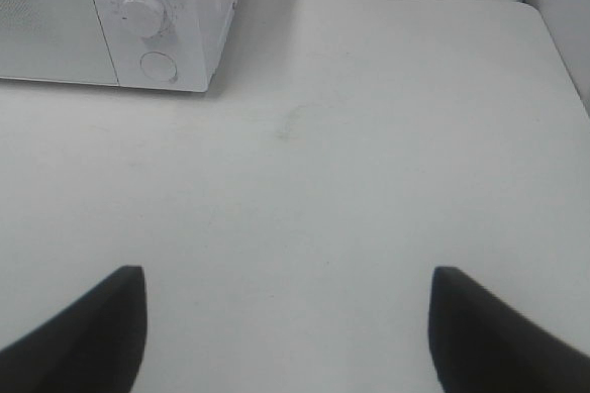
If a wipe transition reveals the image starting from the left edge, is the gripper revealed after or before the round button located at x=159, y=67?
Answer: After.
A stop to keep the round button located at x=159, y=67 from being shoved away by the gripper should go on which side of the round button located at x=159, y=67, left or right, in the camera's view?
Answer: Left.
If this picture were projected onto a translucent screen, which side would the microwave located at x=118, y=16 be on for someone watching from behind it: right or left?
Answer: Right.
